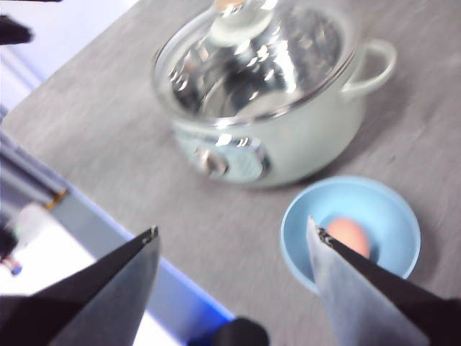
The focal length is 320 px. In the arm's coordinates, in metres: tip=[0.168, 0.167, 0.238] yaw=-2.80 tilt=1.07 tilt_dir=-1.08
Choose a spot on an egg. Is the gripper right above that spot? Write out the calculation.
Egg: pixel (347, 236)
Spot straight below the gripper: below the image
Gap right in the image ~ 0.063 m
Gap up in the image ~ 0.085 m
Image right, in the arm's axes = (cos(yaw), sin(yaw)) = (cos(-2.80), sin(-2.80)) = (-0.942, -0.335)
Image up, in the arm's axes = (-sin(yaw), cos(yaw)) = (0.335, -0.942)
Move = gap right * image right + gap up * image up = 0.063 * (-0.942, -0.335) + 0.085 * (0.335, -0.942) = (-0.031, -0.101) m
New position = tip + move = (0.168, 0.167) + (-0.031, -0.101) = (0.137, 0.066) m
Length of the move = sqrt((-0.031)**2 + (-0.101)**2) = 0.106 m
Lined up (within 0.02 m)? 0.106 >= 0.02, so no
